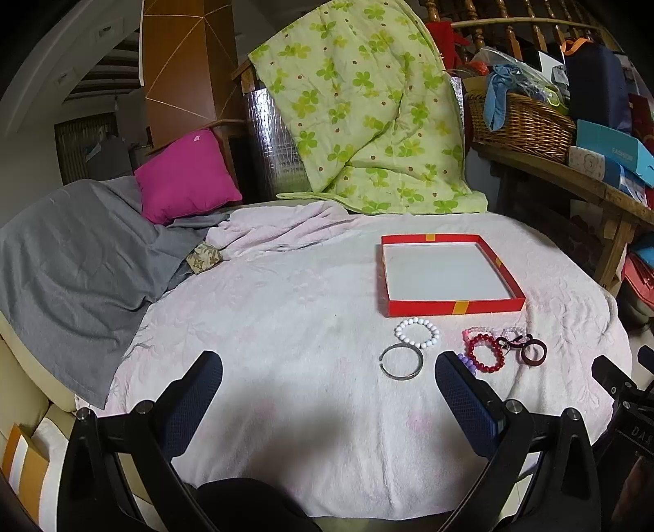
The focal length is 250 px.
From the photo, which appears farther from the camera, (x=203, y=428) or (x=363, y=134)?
(x=363, y=134)

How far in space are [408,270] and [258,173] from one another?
959mm

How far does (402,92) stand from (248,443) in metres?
1.248

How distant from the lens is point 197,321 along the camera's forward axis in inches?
19.00

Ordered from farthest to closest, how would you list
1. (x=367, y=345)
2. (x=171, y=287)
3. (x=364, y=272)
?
(x=171, y=287)
(x=364, y=272)
(x=367, y=345)

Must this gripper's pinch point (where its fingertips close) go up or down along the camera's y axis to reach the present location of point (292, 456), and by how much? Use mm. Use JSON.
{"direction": "down", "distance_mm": 171}

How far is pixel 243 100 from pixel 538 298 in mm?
1392

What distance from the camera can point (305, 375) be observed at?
0.342 m

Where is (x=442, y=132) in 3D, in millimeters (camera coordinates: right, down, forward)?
(522, -666, 894)

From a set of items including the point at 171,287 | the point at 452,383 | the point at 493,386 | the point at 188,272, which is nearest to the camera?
the point at 452,383

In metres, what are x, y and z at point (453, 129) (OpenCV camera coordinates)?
(0.572, -0.679, 0.872)

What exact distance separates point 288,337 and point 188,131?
1.007 metres

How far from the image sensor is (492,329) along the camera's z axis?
1.134 ft

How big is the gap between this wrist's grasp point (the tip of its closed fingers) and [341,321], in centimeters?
30.3

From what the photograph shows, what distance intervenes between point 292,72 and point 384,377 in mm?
1196

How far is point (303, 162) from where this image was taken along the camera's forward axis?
1.018 meters

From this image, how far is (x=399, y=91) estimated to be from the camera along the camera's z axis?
825 mm

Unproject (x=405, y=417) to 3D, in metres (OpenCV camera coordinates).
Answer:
(0.097, 0.168, 0.265)

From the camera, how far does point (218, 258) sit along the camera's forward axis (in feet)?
2.382

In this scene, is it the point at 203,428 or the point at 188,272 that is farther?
the point at 188,272

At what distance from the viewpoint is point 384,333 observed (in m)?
0.391

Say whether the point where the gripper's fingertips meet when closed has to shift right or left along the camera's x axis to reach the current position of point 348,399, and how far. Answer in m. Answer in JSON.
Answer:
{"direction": "right", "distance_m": 0.029}

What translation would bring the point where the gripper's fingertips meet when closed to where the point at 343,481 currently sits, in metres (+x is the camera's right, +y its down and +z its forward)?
(0.019, 0.183, 0.079)

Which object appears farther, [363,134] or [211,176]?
[363,134]

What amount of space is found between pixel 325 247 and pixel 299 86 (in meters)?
0.789

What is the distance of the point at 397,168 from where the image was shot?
927 mm

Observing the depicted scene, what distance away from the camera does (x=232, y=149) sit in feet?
3.105
